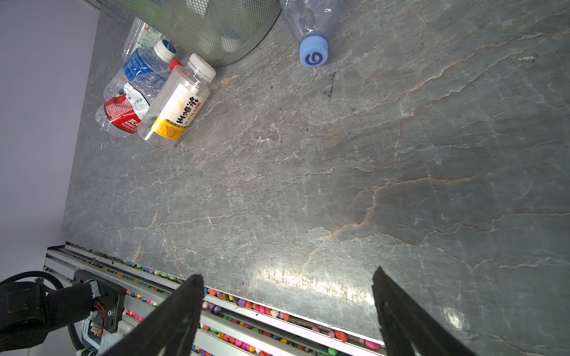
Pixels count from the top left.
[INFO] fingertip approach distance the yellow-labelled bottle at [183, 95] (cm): 25.7
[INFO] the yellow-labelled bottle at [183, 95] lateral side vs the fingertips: left
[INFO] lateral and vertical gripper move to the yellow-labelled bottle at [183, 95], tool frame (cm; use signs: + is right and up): (-15.5, 4.8)
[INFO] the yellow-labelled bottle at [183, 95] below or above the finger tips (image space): above
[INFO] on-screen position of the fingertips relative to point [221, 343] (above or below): above
